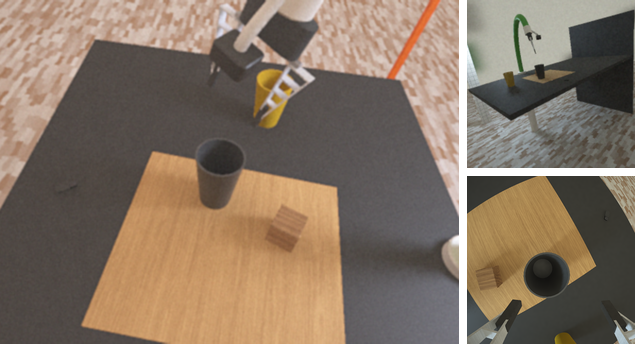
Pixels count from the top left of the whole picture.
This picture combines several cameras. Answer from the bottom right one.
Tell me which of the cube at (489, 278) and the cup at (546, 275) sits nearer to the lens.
the cube
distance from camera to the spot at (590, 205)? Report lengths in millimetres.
about 327 mm
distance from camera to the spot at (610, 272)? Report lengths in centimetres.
about 34.7 cm
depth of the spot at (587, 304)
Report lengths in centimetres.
about 34.0 cm
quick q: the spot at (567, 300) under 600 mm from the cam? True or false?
true
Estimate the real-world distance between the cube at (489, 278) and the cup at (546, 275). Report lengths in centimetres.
about 15.1 cm
